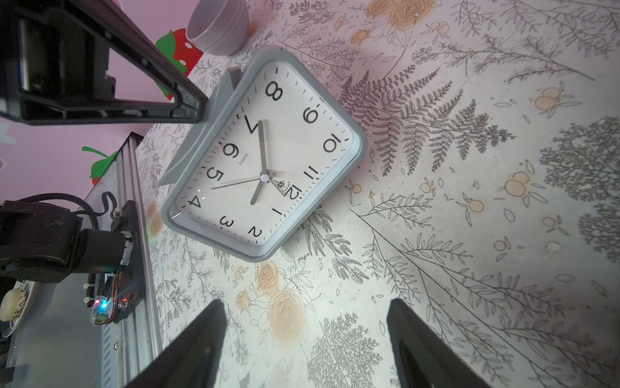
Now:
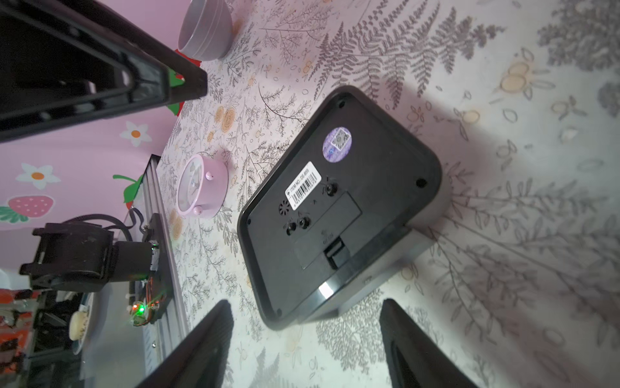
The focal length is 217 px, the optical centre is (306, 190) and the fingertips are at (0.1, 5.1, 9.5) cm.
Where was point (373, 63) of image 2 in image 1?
[394, 123]
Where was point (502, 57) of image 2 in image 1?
[510, 162]
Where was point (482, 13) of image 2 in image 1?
[498, 115]
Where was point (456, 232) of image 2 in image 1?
[450, 304]
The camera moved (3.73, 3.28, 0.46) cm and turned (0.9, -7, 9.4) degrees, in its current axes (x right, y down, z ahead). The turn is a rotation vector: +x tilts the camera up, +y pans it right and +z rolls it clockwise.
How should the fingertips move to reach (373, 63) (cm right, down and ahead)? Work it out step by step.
Same point in image 1: (394, 123)
Lens distortion: small, but non-square pixels can throw off triangulation
Depth ≈ 18.7 cm
Right of the camera ≈ 5.8 cm
Down from the camera ≈ -10.2 cm
Offset = (right, down, depth) - fingertips = (5.8, -10.2, 18.7) - (0.1, 5.1, 9.5) = (5.7, -15.3, 9.2) cm
Between the fingers? no
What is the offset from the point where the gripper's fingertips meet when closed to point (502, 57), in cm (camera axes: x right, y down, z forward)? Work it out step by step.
Same point in image 1: (510, 162)
Lens distortion: small, but non-square pixels can throw off triangulation
Depth ≈ 12.8 cm
Right of the camera ≈ 11.6 cm
Down from the camera ≈ -7.3 cm
Offset = (right, down, depth) - fingertips = (11.6, -7.3, 12.8) - (0.1, 5.1, 9.5) = (11.5, -12.4, 3.3) cm
Between the fingers? no
